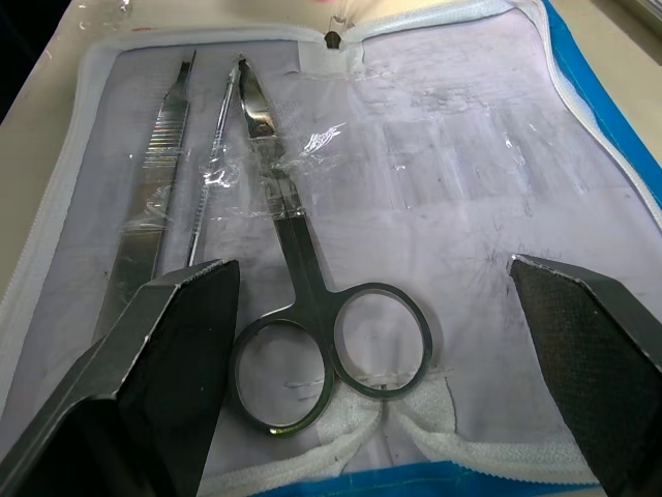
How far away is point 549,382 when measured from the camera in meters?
0.083

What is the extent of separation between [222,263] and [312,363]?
3.2cm

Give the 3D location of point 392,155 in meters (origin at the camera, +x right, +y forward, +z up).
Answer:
(0.019, 0.128, 0.028)

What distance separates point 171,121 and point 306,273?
3.10 inches

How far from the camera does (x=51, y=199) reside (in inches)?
4.92

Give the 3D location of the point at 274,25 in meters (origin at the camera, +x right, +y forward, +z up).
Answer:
(-0.024, 0.169, 0.092)

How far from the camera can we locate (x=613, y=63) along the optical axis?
0.150 metres

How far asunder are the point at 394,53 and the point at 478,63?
3.2cm

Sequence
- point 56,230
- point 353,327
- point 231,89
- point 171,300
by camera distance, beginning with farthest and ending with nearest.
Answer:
1. point 231,89
2. point 56,230
3. point 353,327
4. point 171,300

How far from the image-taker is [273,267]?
0.352 feet

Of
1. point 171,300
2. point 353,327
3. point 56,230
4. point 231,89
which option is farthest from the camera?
point 231,89

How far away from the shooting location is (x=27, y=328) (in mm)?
101

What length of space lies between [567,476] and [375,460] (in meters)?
0.037

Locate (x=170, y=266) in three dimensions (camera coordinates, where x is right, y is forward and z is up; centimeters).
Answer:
(-4.3, 10.8, -0.6)

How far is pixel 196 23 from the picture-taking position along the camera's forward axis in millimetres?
182

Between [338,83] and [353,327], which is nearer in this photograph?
[353,327]

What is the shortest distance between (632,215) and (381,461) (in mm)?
94

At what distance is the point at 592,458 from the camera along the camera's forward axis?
0.072m

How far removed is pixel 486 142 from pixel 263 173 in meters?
0.072

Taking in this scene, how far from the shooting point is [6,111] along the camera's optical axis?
0.153m

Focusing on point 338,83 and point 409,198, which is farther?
point 338,83

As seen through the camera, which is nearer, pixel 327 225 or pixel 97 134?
pixel 327 225

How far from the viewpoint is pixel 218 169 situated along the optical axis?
12.6cm
